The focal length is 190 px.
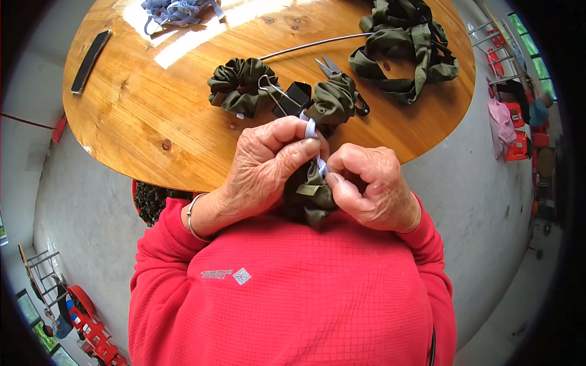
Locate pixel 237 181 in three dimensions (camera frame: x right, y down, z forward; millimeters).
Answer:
(-36, 0, 155)

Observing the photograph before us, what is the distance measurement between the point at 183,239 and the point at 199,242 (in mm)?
22

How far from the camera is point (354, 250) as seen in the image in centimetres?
17.6

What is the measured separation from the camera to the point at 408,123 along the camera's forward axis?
22.9cm

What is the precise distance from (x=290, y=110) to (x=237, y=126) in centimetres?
7.1

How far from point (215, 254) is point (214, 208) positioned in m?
0.051

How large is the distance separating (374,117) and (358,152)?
13.0 centimetres

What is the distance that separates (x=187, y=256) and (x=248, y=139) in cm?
16.6

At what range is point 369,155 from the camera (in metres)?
0.139

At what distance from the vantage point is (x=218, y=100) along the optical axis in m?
0.193

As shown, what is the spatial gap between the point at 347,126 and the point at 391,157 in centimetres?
11.1

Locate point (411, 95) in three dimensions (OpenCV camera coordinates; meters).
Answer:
(0.199, -0.131, 0.210)

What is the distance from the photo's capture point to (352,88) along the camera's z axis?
0.536 ft

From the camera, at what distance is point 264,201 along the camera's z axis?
0.514 ft

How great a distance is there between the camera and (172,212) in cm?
20.7

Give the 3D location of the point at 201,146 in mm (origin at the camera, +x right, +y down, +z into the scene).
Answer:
(-103, -46, 227)

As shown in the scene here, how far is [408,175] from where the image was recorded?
962 mm

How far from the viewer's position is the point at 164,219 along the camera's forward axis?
0.205 metres
